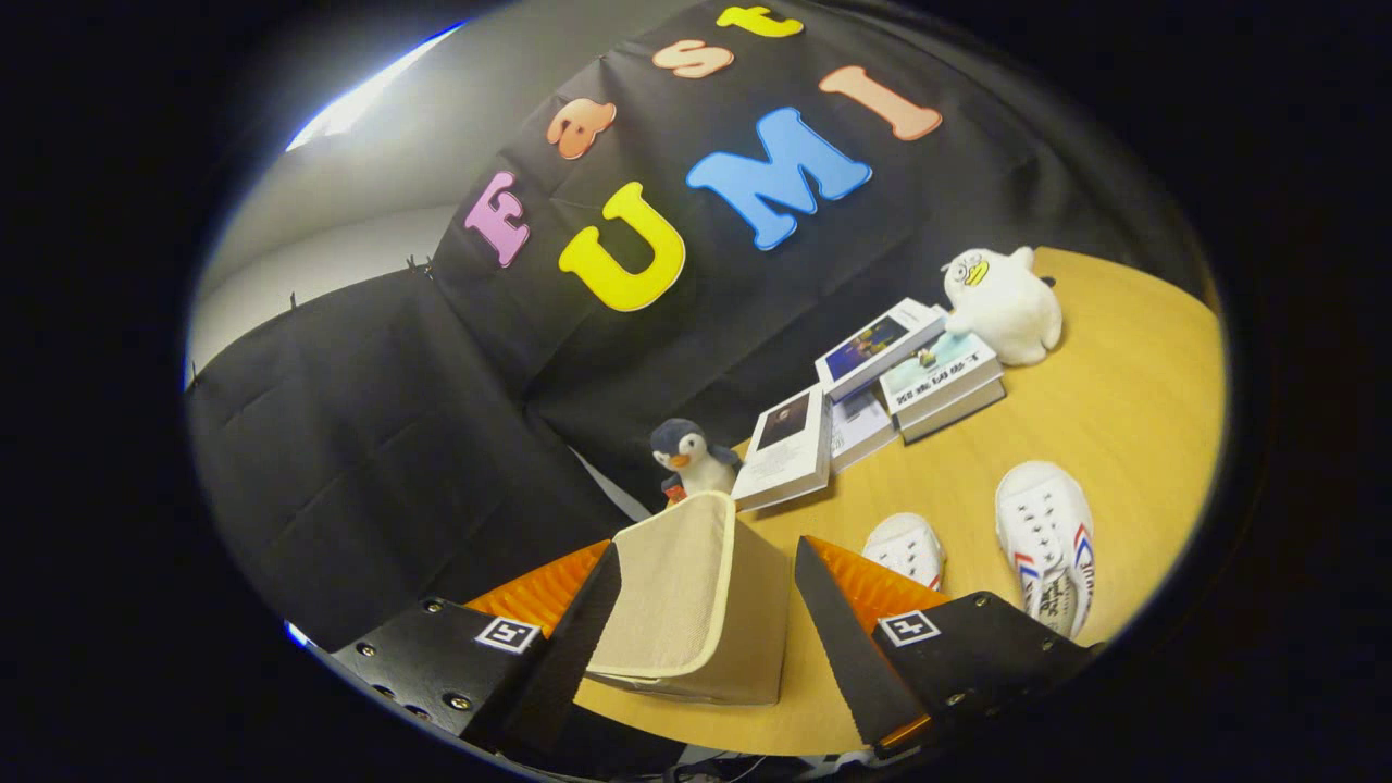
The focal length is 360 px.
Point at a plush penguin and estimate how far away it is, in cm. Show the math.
Location: (703, 463)
Edge pixels: (654, 458), (735, 453)
Size in pixels = √((735 − 654)² + (458 − 453)²) = 81 px
Actual size ≈ 14.9 cm
Distance = focal length × actual size / size in pixels = 360 × 14.9 / 81 = 66.2 cm
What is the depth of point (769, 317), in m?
0.828
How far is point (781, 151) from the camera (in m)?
0.595
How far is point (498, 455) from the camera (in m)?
0.981
